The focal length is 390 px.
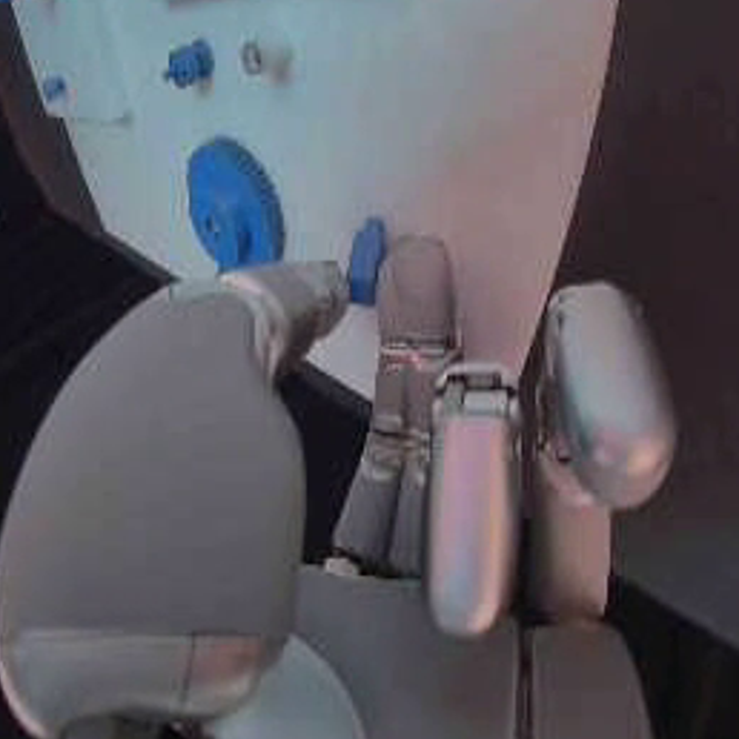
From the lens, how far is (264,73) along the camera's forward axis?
13.2 cm

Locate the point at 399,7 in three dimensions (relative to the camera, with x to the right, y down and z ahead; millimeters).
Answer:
(12, -85, 96)

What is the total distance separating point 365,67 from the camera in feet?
0.373

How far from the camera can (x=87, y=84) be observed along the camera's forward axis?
174mm

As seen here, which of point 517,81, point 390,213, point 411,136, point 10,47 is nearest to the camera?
point 517,81

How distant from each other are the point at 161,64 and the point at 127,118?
0.063 meters

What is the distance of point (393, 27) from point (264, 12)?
0.052 meters

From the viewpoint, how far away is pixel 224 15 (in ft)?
0.400

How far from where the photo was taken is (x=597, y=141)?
9.4cm

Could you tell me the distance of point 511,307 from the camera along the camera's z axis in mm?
145

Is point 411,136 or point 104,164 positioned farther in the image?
point 104,164

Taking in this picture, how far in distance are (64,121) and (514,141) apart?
0.343 metres

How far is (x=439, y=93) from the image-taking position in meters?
0.108

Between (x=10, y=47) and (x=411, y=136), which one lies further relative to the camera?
(x=10, y=47)

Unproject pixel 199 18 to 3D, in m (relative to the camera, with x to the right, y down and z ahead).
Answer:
(-0.068, -0.119, 0.127)

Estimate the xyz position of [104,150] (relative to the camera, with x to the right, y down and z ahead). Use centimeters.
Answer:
(-19.6, -13.3, 23.0)

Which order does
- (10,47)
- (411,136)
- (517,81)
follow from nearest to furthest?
(517,81), (411,136), (10,47)

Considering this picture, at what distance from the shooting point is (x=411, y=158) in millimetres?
128

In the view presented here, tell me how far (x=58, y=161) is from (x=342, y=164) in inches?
13.72

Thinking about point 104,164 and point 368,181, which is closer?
point 368,181

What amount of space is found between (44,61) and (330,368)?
276mm

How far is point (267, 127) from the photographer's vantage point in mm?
149

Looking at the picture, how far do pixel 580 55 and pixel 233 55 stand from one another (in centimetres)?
12.8
